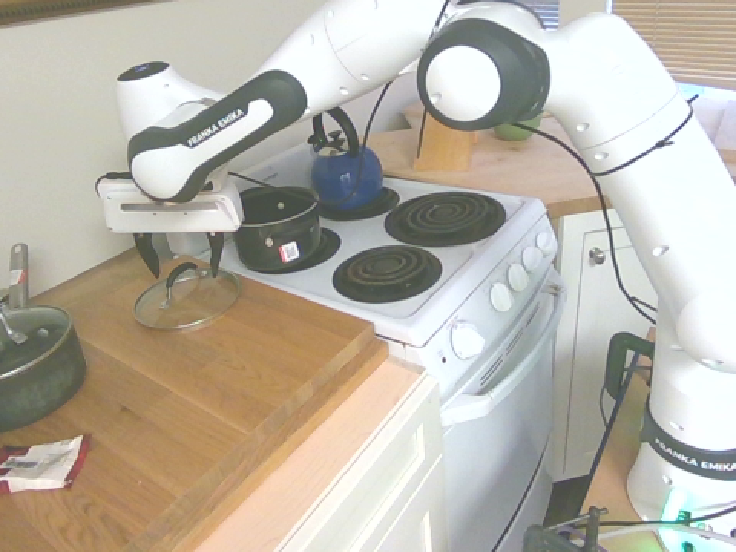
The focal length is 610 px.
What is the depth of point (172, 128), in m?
0.71
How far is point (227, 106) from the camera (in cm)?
67.0
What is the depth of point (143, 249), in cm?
94.7
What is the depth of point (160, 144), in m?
0.70
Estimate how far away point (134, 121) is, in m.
0.80
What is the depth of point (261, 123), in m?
0.67
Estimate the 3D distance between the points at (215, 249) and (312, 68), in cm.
40.9
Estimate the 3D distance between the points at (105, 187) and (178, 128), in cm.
26.4
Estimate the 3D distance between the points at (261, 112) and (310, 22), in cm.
11.1
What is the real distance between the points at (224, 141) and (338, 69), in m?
0.15
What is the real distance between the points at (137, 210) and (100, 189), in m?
0.06
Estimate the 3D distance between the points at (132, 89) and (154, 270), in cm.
32.0
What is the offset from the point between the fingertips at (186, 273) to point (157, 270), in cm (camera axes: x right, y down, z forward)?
-4.0, -0.7, -1.8
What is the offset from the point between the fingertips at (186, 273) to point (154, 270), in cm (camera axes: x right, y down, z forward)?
-4.5, -0.7, -1.8
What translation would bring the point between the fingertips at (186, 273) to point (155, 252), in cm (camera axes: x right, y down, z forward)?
-4.0, -3.7, -2.6
